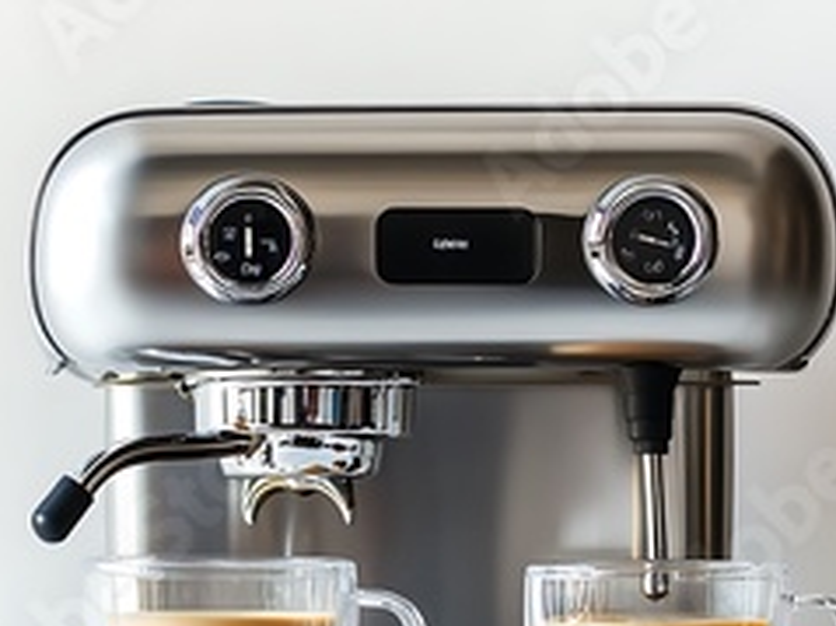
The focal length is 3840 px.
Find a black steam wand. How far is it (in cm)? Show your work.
Location: (652, 456)
Edge pixels: (648, 361), (655, 599)
Size in the image = sqrt((655 - 648)^2 + (599 - 361)^2) = 238 px
True size ≈ 8.4 cm
Depth = focal length * true size / size in the image = 3840 * 8.4 / 238 = 135.5 cm
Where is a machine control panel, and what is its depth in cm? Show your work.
Location: (435, 239)
Edge pixels: (29, 253), (834, 239)
Size in the image = sqrt((834 - 29)^2 + (253 - 239)^2) = 805 px
True size ≈ 28.0 cm
Depth = focal length * true size / size in the image = 3840 * 28.0 / 805 = 133.6 cm
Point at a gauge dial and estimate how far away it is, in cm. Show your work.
Location: (246, 239)
Edge pixels: (183, 257), (309, 222)
Size in the image = sqrt((309 - 183)^2 + (257 - 222)^2) = 131 px
True size ≈ 4.5 cm
Depth = focal length * true size / size in the image = 3840 * 4.5 / 131 = 131.9 cm
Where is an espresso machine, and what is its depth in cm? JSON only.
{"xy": [431, 470], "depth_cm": 143.8}
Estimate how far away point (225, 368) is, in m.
1.350
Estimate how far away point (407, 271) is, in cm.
133.5
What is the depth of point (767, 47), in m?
1.535
